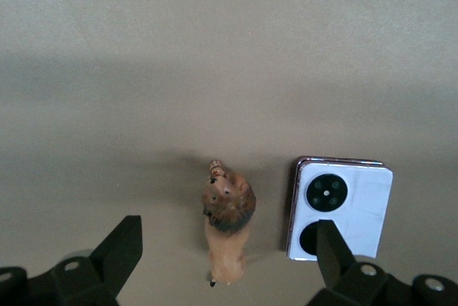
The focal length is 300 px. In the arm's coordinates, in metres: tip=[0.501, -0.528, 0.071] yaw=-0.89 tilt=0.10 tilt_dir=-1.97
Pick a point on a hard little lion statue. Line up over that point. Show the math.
Hard little lion statue: pixel (228, 197)
Going straight down, the gripper lands at: (230, 223)
Gap right in the image ≈ 0.000 m
Gap up in the image ≈ 0.017 m
Image right, in the arm's axes = (cos(yaw), sin(yaw)) = (cos(-0.89), sin(-0.89)) = (0.629, -0.777)
Image up, in the arm's axes = (-sin(yaw), cos(yaw)) = (0.777, 0.629)
Move = gap right × image right + gap up × image up = 0.000 × (0.629, -0.777) + 0.017 × (0.777, 0.629) = (0.013, 0.011) m
Goal = tip + move = (0.501, -0.528) + (0.013, 0.011) = (0.514, -0.517) m
Distance to move = √(0.013² + 0.011²) = 0.017 m
Lined up to begin with (within 0.02 m)? 0.017 < 0.02, so yes
